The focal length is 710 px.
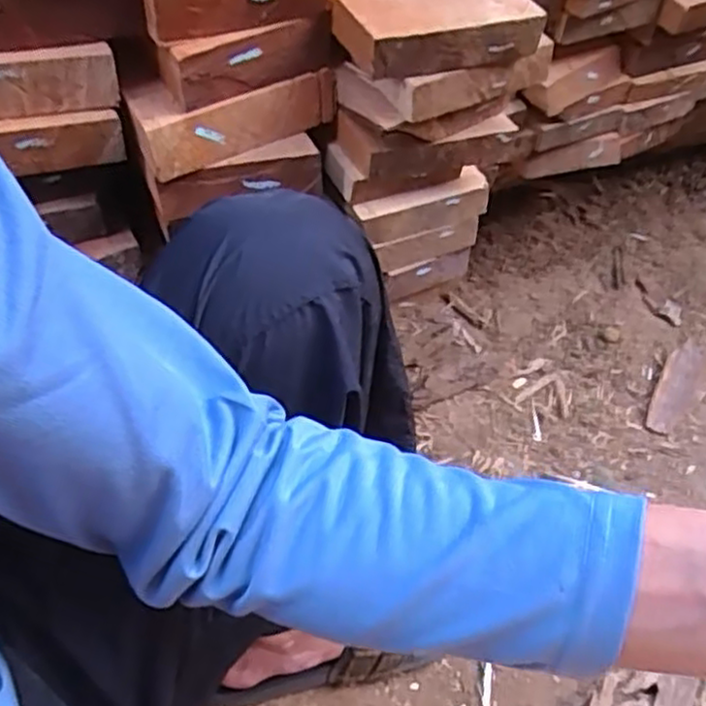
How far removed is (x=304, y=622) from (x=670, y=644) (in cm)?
15.0

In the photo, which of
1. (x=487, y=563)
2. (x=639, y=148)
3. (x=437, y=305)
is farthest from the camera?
(x=437, y=305)

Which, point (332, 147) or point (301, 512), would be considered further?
point (332, 147)

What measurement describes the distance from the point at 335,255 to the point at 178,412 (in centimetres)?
11.9

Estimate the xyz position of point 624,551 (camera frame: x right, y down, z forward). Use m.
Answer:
(0.098, 0.072, 0.256)

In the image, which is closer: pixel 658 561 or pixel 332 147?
pixel 658 561

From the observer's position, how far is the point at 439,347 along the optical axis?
90.2 cm

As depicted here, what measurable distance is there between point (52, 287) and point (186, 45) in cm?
27.3

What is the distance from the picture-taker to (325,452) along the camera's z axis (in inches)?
12.83

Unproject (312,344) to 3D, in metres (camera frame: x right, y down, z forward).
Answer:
(-0.020, -0.004, 0.359)

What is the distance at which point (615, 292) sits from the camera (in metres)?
1.002

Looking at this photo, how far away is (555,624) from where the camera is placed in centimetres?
26.1

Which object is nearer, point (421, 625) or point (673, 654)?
point (673, 654)

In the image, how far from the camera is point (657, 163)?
115.2 cm

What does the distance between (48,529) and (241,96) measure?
12.57 inches

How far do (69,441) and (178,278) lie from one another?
123 millimetres

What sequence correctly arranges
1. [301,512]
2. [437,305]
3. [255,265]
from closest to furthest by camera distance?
[301,512] → [255,265] → [437,305]

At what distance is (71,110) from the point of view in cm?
47.7

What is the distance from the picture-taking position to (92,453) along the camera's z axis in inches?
10.51

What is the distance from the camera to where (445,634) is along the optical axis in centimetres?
28.2

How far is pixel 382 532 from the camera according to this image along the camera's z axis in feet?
0.968

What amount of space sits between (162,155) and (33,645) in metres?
0.313

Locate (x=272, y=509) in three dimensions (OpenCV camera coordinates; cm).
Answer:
(-3.5, 6.8, 31.0)
